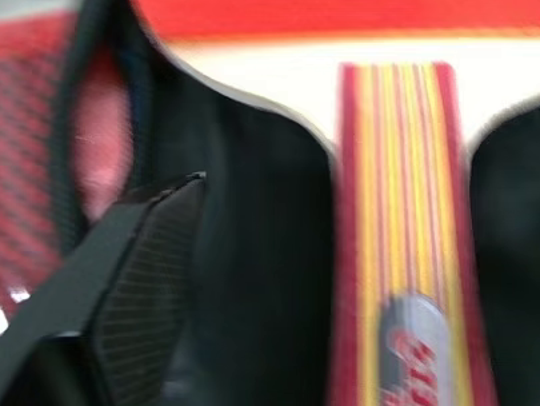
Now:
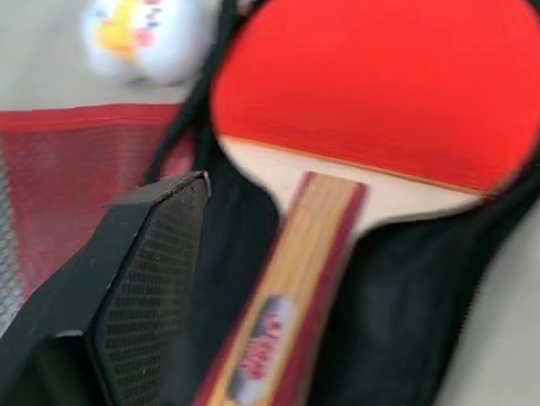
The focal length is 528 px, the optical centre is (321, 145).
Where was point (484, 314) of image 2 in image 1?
out of view
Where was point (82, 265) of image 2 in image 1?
on the gripper
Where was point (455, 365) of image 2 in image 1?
out of view
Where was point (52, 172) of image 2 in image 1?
out of view
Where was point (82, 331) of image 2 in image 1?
on the gripper
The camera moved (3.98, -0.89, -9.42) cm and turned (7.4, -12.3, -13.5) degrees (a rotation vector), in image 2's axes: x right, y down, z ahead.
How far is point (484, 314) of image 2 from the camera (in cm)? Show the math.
Match in image 1: out of view, so can't triangulate
Estimated depth ≈ 18.6 cm
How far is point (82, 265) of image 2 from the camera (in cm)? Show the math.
Match in image 1: it moves with the camera, so can't triangulate
Estimated depth ≈ 6.7 cm
